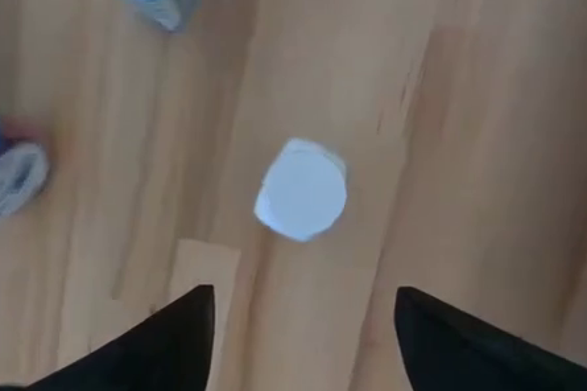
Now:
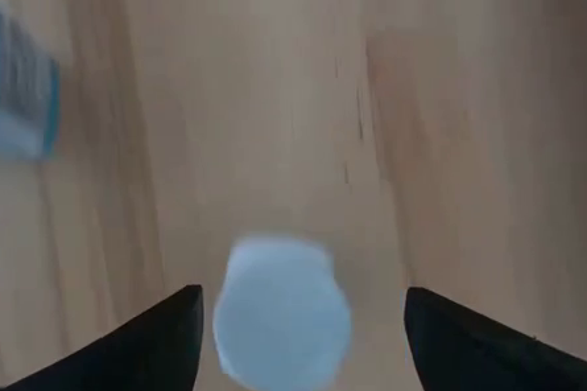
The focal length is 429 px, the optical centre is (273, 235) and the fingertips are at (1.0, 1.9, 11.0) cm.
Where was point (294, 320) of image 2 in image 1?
[313, 190]
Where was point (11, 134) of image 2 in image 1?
[167, 8]
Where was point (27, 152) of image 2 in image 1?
[167, 23]
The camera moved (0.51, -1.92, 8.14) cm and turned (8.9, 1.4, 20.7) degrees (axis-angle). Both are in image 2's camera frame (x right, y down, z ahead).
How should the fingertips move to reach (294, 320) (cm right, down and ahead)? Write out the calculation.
Match in image 1: (313, 190)
Lens distortion: small
Without the rotation = (313, 190) rotated by (-8.9, -1.4, -20.7) degrees = (296, 246)
Parallax in y = 246 - 320 = -74 px
Pixels from centre = 246 - 235 = 11 px
Depth = (focal length × move down - pixels from centre × move ahead) / parallax = (429 × (-1.92) - 11 × 8.14) / (-74) = (-823.68 - 89.54) / (-74) = -913.22 / (-74) = 12.3 cm
Right of the camera = (x - centre x) × depth / focal length = (294 - 273) × 12.3 / 429 = 0.6 cm
Down from the camera = (y - centre y) × depth / focal length = (320 - 235) × 12.3 / 429 = 2.4 cm
Offset = (right, down, depth) - fingertips = (0.6, 2.4, 12.3) - (1.0, 1.9, 11.0) = (-0.4, 0.5, 1.3) cm
Between the fingers? maybe
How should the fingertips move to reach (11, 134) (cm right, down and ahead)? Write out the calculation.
Match in image 1: (167, 8)
Lens distortion: small
Without the rotation = (167, 8) rotated by (-8.9, -1.4, -20.7) degrees = (104, 135)
Parallax in x = 104 - 11 = 93 px
Pixels from centre = 104 - 273 = -169 px
Depth = (focal length × move right - pixels from centre × move ahead) / parallax = (429 × 0.51 - (-169) × 8.14) / 93 = (218.79 - (-1375.66)) / 93 = 1594.45 / 93 = 17.1 cm
Right of the camera = (x - centre x) × depth / focal length = (11 - 273) × 17.1 / 429 = -10.4 cm
Down from the camera = (y - centre y) × depth / focal length = (134 - 235) × 17.1 / 429 = -4.0 cm
Offset = (right, down, depth) - fingertips = (-10.4, -4.0, 17.1) - (1.0, 1.9, 11.0) = (-11.4, -5.9, 6.1) cm
Between the fingers? no
